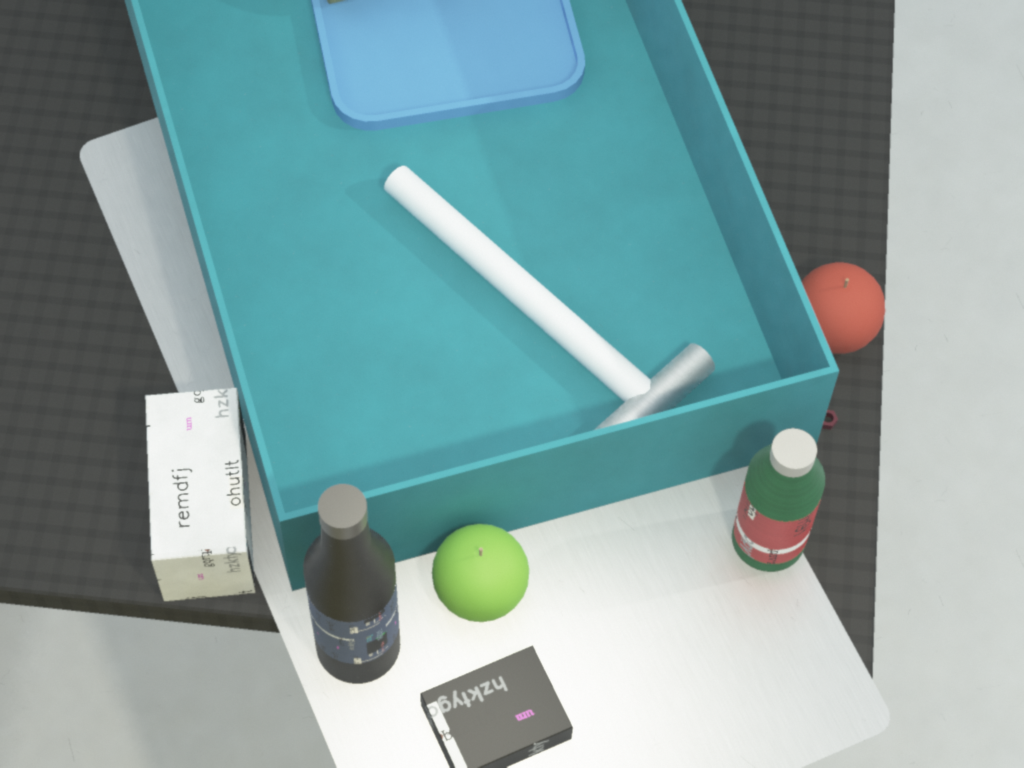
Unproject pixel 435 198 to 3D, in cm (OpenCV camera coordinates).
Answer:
(-5.9, -14.3, 172.5)

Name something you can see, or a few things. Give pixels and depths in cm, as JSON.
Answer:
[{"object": "hammer", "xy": [553, 310], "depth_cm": 167.9}, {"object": "bottle", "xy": [352, 590], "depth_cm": 143.4}]

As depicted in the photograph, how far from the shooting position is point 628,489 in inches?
63.90

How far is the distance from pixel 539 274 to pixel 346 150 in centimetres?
18.9

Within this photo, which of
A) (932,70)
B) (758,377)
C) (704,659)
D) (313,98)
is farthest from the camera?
(932,70)

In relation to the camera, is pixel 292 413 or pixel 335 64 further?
pixel 335 64

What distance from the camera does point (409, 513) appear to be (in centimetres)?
154.5

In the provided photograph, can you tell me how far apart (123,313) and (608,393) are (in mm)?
374

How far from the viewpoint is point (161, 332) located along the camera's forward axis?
169.7 cm

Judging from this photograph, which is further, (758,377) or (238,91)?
(238,91)

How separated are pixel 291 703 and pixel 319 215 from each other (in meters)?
0.772

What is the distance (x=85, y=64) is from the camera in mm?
1812

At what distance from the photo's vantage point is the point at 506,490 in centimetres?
156.0

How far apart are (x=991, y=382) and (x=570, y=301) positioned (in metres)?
0.978

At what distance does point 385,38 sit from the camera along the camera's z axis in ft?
5.979

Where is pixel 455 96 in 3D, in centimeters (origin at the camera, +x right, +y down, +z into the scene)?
(-4.5, -23.1, 179.7)

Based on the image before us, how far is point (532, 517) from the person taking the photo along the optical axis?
161.5 centimetres

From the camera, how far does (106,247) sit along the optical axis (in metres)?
1.732
